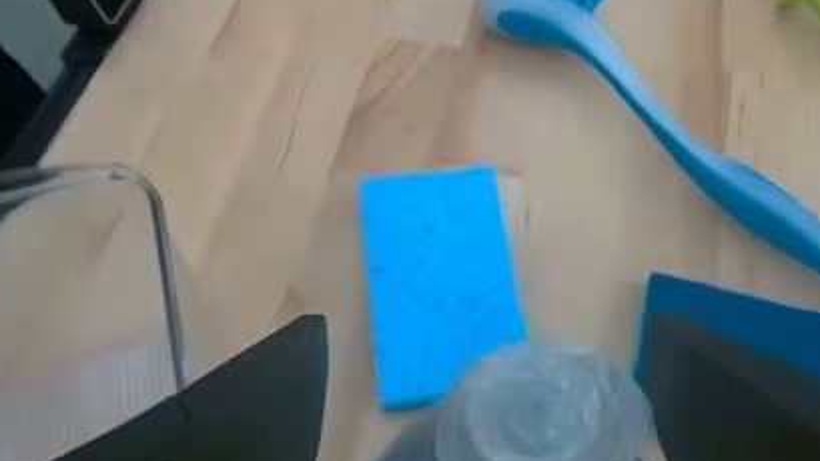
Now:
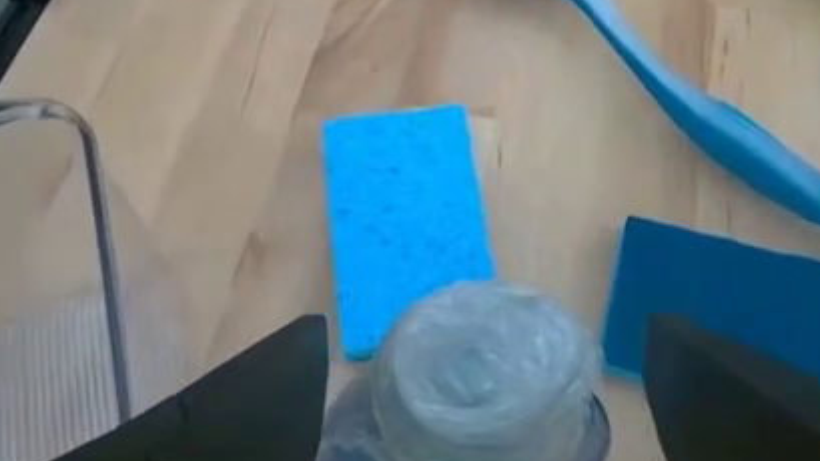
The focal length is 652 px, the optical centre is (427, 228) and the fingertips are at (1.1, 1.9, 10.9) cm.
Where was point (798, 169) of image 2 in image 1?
[817, 228]
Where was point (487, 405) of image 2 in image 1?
[553, 455]
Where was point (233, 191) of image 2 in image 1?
[273, 245]
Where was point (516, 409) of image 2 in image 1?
[578, 459]
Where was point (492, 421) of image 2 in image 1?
out of view
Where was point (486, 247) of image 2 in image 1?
[515, 302]
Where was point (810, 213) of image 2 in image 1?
out of view
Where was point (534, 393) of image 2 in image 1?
[593, 444]
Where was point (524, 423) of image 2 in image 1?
out of view
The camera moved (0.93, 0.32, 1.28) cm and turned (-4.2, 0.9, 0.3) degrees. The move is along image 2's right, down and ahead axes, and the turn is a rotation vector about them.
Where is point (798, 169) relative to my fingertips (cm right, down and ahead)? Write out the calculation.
Match in image 1: (817, 228)
Lens distortion: small
With the camera's turn undone = (817, 228) rotated by (4.2, -0.9, -0.3) degrees = (804, 178)
Parallax in y = 178 - 169 = 9 px, too small to triangulate
Depth ≈ 25.9 cm
Right of the camera ≈ 14.9 cm
Down from the camera ≈ -2.4 cm
From the fingertips = (right, down, depth) - fingertips = (14.9, -2.4, 25.9) - (1.1, 1.9, 10.9) = (13.8, -4.3, 15.0) cm
Between the fingers? no
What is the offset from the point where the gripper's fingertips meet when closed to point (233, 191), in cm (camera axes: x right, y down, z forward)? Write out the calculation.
Match in image 1: (273, 245)
Lens distortion: small
With the camera's turn undone = (273, 245) rotated by (4.2, -0.9, -0.3) degrees = (262, 198)
Parallax in x = 262 - 233 = 29 px
Pixels from centre = 262 - 427 = -165 px
Depth = (focal length × move right - pixels from centre × move ahead) / parallax = (652 × 0.93 - (-165) × 1.28) / 29 = (606.36 - (-211.2)) / 29 = 817.56 / 29 = 28.2 cm
Right of the camera = (x - centre x) × depth / focal length = (233 - 427) × 28.2 / 652 = -8.4 cm
Down from the camera = (y - centre y) × depth / focal length = (191 - 228) × 28.2 / 652 = -1.6 cm
From the fingertips = (right, down, depth) - fingertips = (-8.4, -1.6, 28.2) - (1.1, 1.9, 10.9) = (-9.5, -3.5, 17.3) cm
Between the fingers? no
